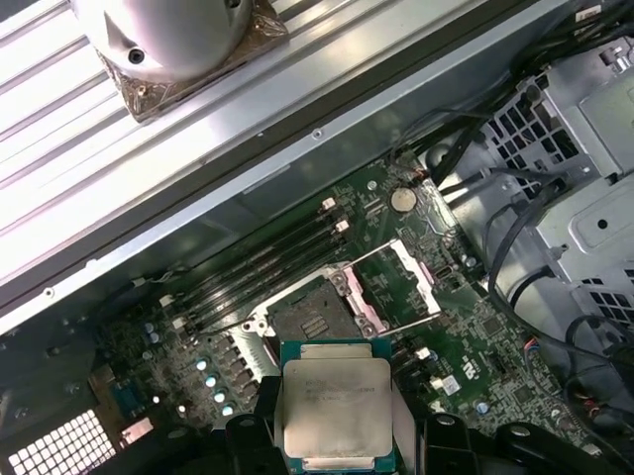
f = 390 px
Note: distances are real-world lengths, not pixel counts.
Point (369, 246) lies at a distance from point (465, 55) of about 0.170 m.
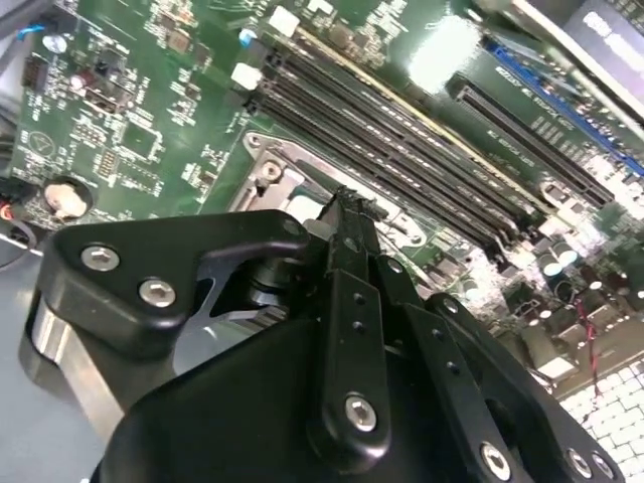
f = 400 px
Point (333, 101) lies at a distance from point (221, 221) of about 0.091 m.
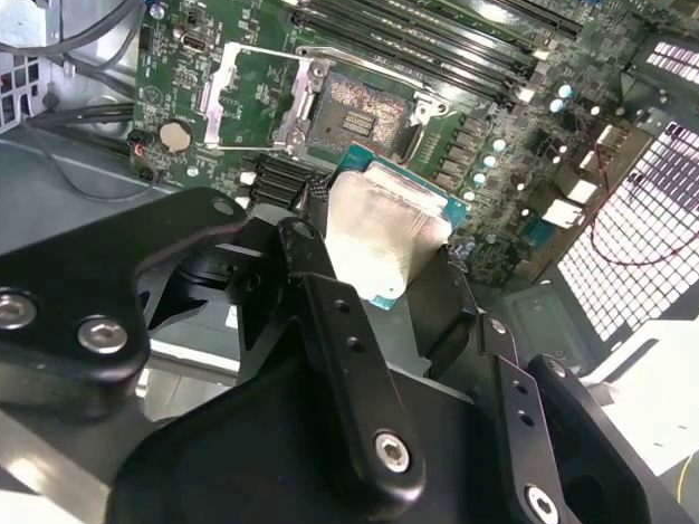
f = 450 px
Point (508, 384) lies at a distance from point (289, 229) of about 0.061 m.
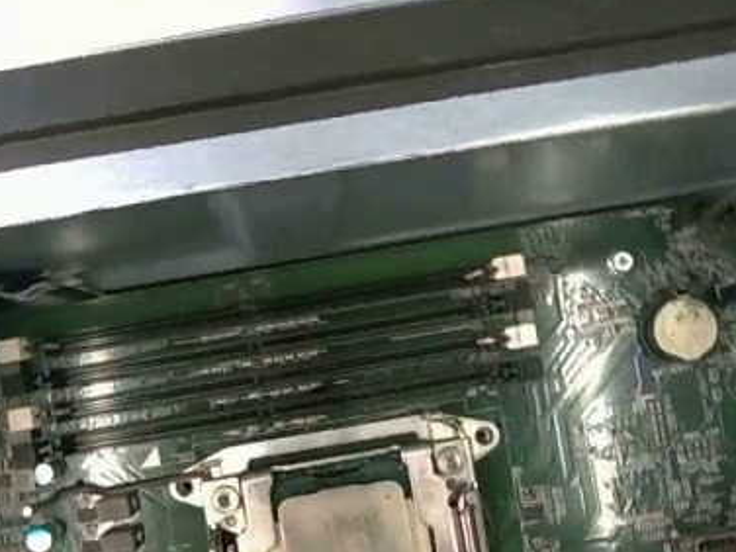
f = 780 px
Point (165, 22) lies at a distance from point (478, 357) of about 0.158 m.
